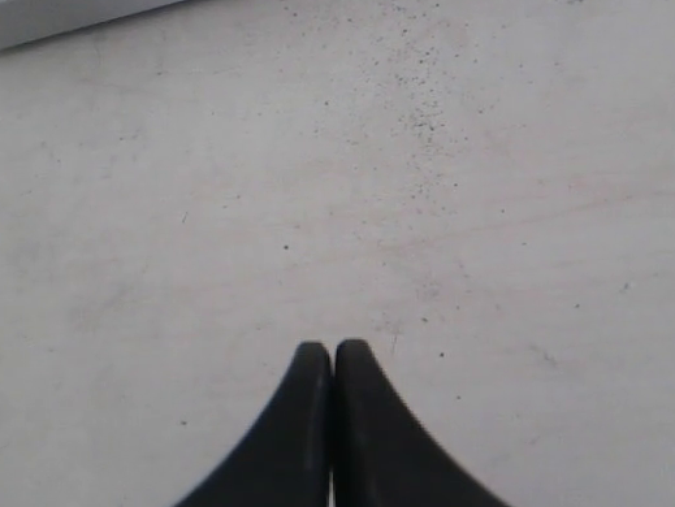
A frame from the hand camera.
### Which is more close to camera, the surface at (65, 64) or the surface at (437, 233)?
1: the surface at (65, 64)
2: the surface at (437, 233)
2

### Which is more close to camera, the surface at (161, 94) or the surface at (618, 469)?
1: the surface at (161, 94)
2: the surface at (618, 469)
2

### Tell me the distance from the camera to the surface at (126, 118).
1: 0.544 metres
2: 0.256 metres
2

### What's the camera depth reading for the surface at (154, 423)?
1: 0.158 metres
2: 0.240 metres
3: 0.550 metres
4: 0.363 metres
2

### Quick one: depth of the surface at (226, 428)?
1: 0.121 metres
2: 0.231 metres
2

